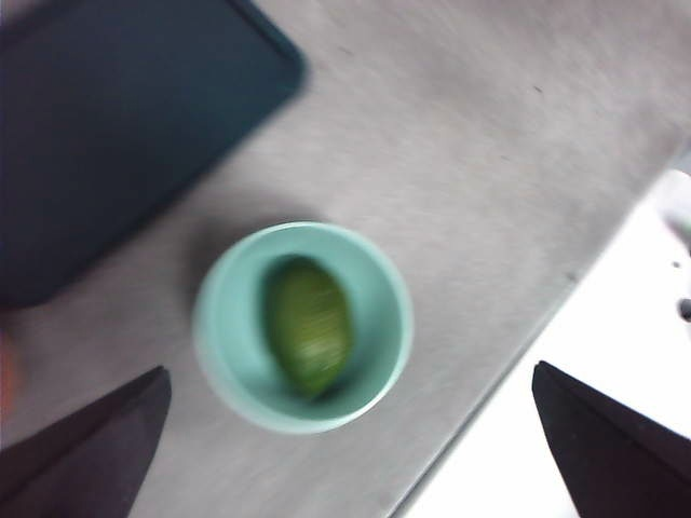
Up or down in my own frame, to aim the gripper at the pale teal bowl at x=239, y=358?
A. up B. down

B

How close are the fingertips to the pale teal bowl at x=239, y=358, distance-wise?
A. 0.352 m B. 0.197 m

B

